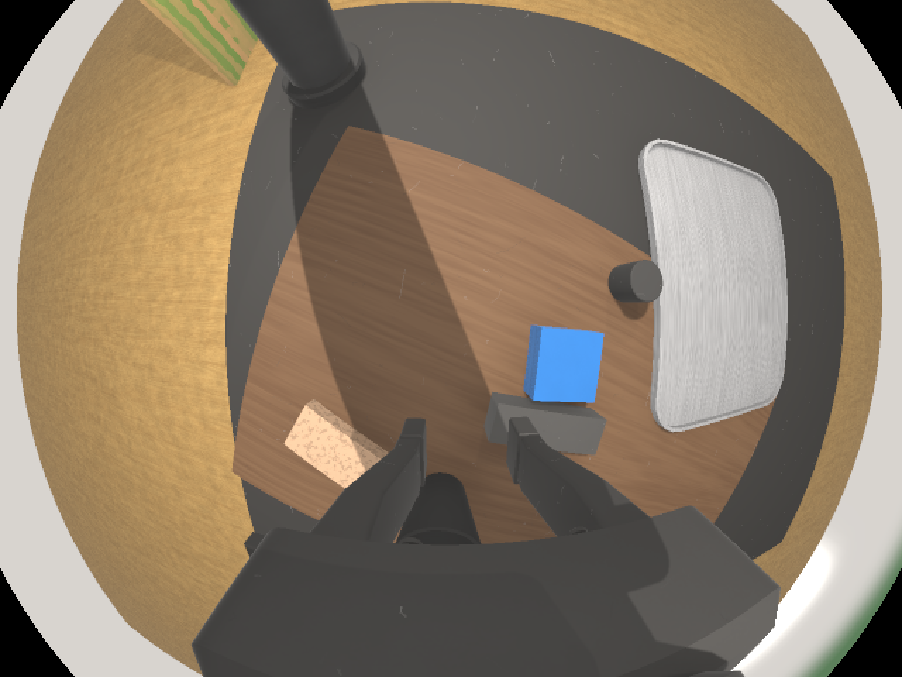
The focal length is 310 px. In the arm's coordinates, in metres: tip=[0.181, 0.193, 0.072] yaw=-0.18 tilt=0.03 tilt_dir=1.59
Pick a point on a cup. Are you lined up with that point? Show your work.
Cup: pixel (441, 514)
Going straight down, the gripper lands at: (458, 381)
Gap right in the image ≈ -0.013 m
Gap up in the image ≈ -0.081 m
Image right, in the arm's axes = (cos(yaw), sin(yaw)) = (cos(-0.18), sin(-0.18)) = (0.984, -0.179)
Image up, in the arm's axes = (-sin(yaw), cos(yaw)) = (0.179, 0.984)
Move = gap right × image right + gap up × image up = -0.013 × (0.984, -0.179) + (-0.081) × (0.179, 0.984) = (-0.027, -0.077) m
Target = tip + move = (0.181, 0.193) + (-0.027, -0.077) = (0.154, 0.116) m
Distance to move = √((-0.027)² + (-0.077)²) = 0.082 m
Lined up (within 0.02 m)? 0.082 ≥ 0.02, so no
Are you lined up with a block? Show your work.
Block: pixel (550, 422)
Going straight down, the gripper lands at: (458, 381)
Gap right in the image ≈ 0.073 m
Gap up in the image ≈ -0.026 m
Image right, in the arm's axes = (cos(yaw), sin(yaw)) = (cos(-0.18), sin(-0.18)) = (0.984, -0.179)
Image up, in the arm's axes = (-sin(yaw), cos(yaw)) = (0.179, 0.984)
Move = gap right × image right + gap up × image up = 0.073 × (0.984, -0.179) + (-0.026) × (0.179, 0.984) = (0.067, -0.039) m
Target = tip + move = (0.181, 0.193) + (0.067, -0.039) = (0.248, 0.154) m
Distance to move = √(0.067² + (-0.039)²) = 0.078 m
Lined up (within 0.02 m)? 0.078 ≥ 0.02, so no
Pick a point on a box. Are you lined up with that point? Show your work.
Box: pixel (331, 444)
Going straight down, the gripper lands at: (458, 381)
Gap right in the image ≈ -0.111 m
Gap up in the image ≈ -0.055 m
Image right, in the arm's axes = (cos(yaw), sin(yaw)) = (cos(-0.18), sin(-0.18)) = (0.984, -0.179)
Image up, in the arm's axes = (-sin(yaw), cos(yaw)) = (0.179, 0.984)
Move = gap right × image right + gap up × image up = -0.111 × (0.984, -0.179) + (-0.055) × (0.179, 0.984) = (-0.119, -0.034) m
Target = tip + move = (0.181, 0.193) + (-0.119, -0.034) = (0.062, 0.159) m
Distance to move = √((-0.119)² + (-0.034)²) = 0.124 m
Lined up (within 0.02 m)? 0.124 ≥ 0.02, so no
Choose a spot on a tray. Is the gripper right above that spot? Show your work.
Tray: pixel (713, 287)
Going straight down, the gripper lands at: (458, 381)
Gap right in the image ≈ 0.283 m
Gap up in the image ≈ 0.096 m
Image right, in the arm's axes = (cos(yaw), sin(yaw)) = (cos(-0.18), sin(-0.18)) = (0.984, -0.179)
Image up, in the arm's axes = (-sin(yaw), cos(yaw)) = (0.179, 0.984)
Move = gap right × image right + gap up × image up = 0.283 × (0.984, -0.179) + 0.096 × (0.179, 0.984) = (0.296, 0.044) m
Target = tip + move = (0.181, 0.193) + (0.296, 0.044) = (0.477, 0.237) m
Distance to move = √(0.296² + 0.044²) = 0.299 m
Lined up (within 0.02 m)? 0.299 ≥ 0.02, so no
